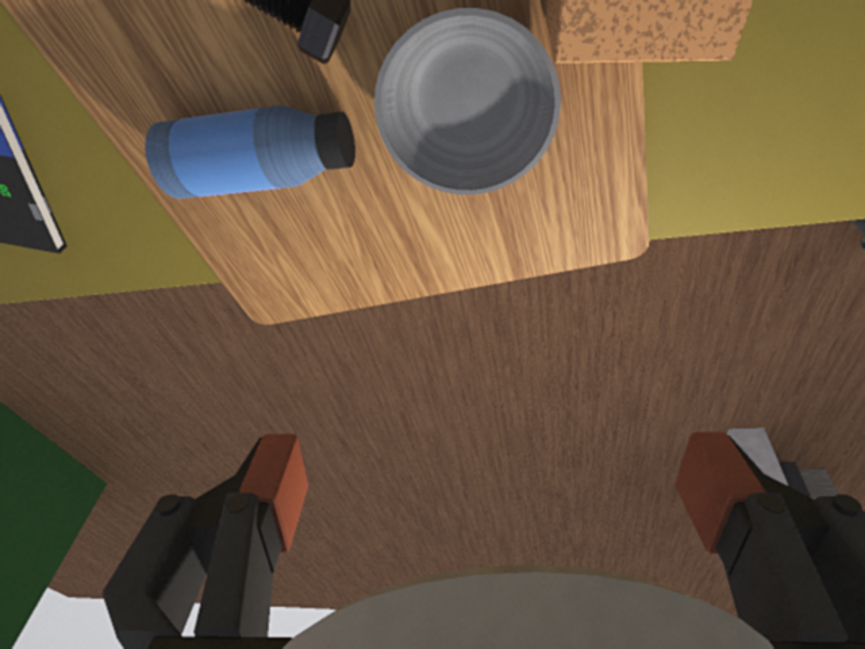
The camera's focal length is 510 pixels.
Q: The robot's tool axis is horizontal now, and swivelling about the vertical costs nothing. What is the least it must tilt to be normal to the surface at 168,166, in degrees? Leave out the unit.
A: 74
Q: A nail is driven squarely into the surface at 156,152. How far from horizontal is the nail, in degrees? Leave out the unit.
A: 51
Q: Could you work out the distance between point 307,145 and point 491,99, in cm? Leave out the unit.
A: 10.4
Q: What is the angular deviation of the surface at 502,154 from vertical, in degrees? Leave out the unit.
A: 44
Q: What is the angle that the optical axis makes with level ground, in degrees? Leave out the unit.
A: 44
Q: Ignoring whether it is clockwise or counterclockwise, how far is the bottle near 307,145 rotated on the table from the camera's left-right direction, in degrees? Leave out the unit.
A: 10
